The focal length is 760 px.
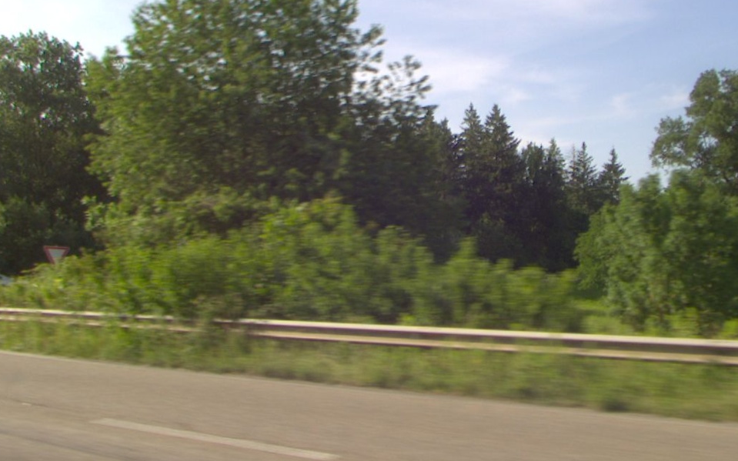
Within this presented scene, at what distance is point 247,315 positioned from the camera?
13297mm

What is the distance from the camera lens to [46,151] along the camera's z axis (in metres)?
76.1

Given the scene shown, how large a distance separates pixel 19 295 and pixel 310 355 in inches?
369

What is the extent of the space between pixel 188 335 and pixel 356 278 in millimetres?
3108

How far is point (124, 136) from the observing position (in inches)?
944

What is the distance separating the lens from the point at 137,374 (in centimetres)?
1187

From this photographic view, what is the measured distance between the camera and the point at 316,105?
73.6 ft

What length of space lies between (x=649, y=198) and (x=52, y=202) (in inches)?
2422

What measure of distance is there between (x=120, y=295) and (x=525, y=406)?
9.04 m

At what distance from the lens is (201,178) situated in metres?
22.0

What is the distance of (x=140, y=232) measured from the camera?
753 inches

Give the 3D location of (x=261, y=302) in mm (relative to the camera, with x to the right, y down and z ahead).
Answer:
(-2137, 1388, 15068)

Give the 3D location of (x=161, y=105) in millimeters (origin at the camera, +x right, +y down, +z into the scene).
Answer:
(-5396, -3104, 19989)

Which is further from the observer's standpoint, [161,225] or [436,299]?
[161,225]

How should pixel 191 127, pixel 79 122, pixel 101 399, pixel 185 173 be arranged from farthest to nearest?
pixel 79 122 → pixel 191 127 → pixel 185 173 → pixel 101 399

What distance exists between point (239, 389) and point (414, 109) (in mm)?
14276

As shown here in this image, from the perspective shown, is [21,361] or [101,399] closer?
[101,399]

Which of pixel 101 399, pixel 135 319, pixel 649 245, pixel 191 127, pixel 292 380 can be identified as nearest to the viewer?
pixel 101 399

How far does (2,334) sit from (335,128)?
10.5 metres

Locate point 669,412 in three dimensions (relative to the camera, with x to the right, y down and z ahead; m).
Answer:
(3.37, 1.96, 8.27)

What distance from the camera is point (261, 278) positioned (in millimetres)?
15371

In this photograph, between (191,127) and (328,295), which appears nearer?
(328,295)

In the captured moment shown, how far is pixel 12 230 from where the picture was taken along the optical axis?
2469 inches
